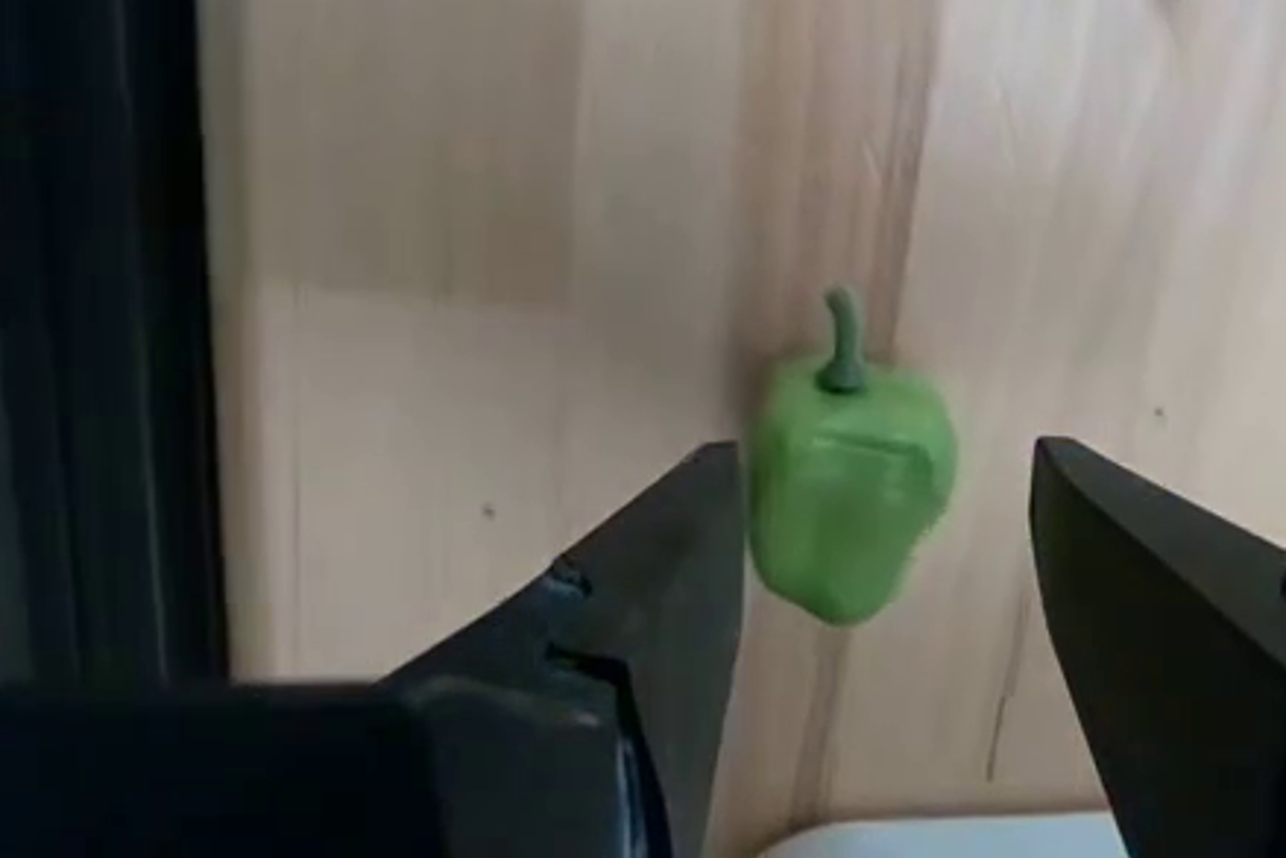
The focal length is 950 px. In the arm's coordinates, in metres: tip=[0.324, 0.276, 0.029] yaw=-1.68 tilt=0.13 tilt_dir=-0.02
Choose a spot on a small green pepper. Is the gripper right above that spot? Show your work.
Small green pepper: at (850, 481)
Spot straight below the gripper: (872, 471)
Error right in the picture: about -0.003 m
Error up in the picture: about -0.001 m
Picture right, in the arm's axes = (cos(yaw), sin(yaw)) = (cos(-1.68), sin(-1.68)) = (-0.109, -0.994)
Picture up, in the arm's axes = (-sin(yaw), cos(yaw)) = (0.994, -0.109)
Move = error right * picture right + error up * picture up = -0.003 * (-0.109, -0.994) + (-0.001) * (0.994, -0.109) = (-0.001, 0.003) m
Goal = tip + move = (0.324, 0.276) + (-0.001, 0.003) = (0.323, 0.279) m
Distance to move = sqrt((-0.001)^2 + 0.003^2) = 0.003 m
Lined up (within 0.02 m)? 0.003 < 0.02, so yes
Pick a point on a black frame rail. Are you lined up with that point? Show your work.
Black frame rail: at (89, 247)
Spot straight below the gripper: (872, 471)
Error right in the picture: about -0.103 m
Error up in the picture: about 0.026 m
Picture right, in the arm's axes = (cos(yaw), sin(yaw)) = (cos(-1.68), sin(-1.68)) = (-0.109, -0.994)
Picture up, in the arm's axes = (-sin(yaw), cos(yaw)) = (0.994, -0.109)
Move = error right * picture right + error up * picture up = -0.103 * (-0.109, -0.994) + 0.026 * (0.994, -0.109) = (0.037, 0.100) m
Goal = tip + move = (0.324, 0.276) + (0.037, 0.100) = (0.361, 0.376) m
Distance to move = sqrt(0.037^2 + 0.100^2) = 0.107 m
Lined up (within 0.02 m)? 0.107 >= 0.02, so no
